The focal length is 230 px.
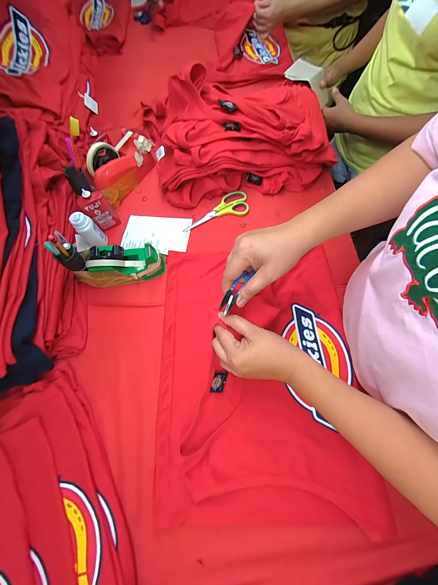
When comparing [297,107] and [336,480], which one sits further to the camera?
[297,107]

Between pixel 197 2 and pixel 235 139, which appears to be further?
pixel 197 2

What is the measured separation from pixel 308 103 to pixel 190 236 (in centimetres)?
45.4

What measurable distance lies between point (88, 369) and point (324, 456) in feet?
1.57

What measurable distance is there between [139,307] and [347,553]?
0.56 m

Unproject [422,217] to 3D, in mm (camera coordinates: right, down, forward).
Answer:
(201, -74, 226)

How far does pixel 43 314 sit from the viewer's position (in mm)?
445

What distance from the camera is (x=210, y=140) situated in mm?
537

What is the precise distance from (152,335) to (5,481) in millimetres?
321

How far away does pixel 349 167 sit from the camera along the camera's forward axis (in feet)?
2.63

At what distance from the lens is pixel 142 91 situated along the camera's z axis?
0.83m

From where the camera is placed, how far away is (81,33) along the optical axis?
738mm

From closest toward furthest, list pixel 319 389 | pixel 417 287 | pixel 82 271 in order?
pixel 417 287 < pixel 319 389 < pixel 82 271

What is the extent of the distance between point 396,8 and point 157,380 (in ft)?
3.13

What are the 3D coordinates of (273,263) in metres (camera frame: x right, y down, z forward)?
(0.073, -0.038, 0.308)

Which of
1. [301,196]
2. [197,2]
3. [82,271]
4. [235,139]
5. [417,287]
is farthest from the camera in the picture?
[197,2]

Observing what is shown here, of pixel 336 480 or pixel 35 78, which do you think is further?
pixel 35 78

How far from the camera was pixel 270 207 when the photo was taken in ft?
1.98

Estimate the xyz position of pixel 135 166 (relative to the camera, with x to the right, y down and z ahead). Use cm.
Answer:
(-21.9, -32.9, 59.9)

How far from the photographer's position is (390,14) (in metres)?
0.52

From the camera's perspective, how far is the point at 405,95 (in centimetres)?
55.0

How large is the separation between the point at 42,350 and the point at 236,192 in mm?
557

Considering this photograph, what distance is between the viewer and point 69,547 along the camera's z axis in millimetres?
360
